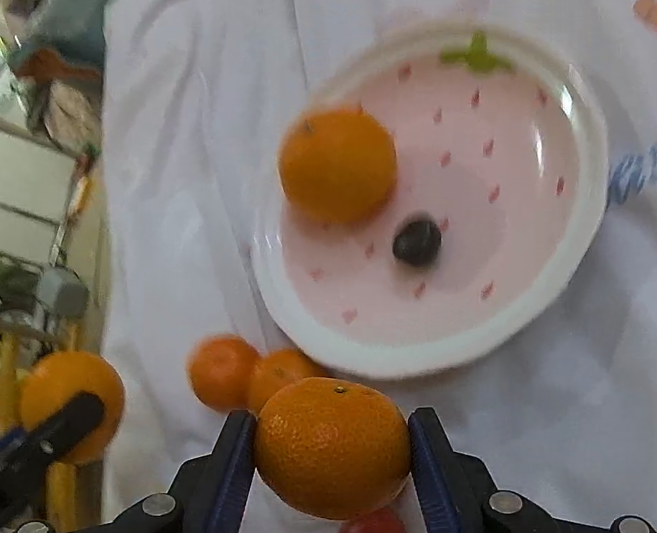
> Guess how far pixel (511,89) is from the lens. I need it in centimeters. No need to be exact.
Its depth is about 20 cm.
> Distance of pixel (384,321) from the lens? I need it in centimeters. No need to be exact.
Close to 21 cm.
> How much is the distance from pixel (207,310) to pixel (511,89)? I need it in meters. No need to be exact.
Somewhere around 0.23 m.
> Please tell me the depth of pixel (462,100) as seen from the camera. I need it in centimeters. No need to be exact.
I'd say 23 cm.
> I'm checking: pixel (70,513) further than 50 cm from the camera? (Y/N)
Y
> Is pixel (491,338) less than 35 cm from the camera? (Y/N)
Y
